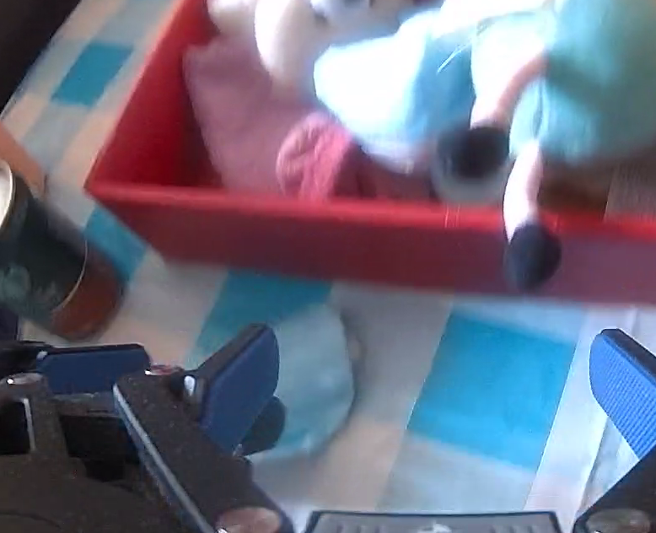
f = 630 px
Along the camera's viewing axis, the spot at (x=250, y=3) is 29.2cm out.
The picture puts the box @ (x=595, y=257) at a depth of 19.8cm.
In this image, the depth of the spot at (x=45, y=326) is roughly 29.6cm.
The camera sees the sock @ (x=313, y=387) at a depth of 25.3cm.
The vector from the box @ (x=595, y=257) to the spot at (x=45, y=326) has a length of 25.6cm.
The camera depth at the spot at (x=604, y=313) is 23.4cm.
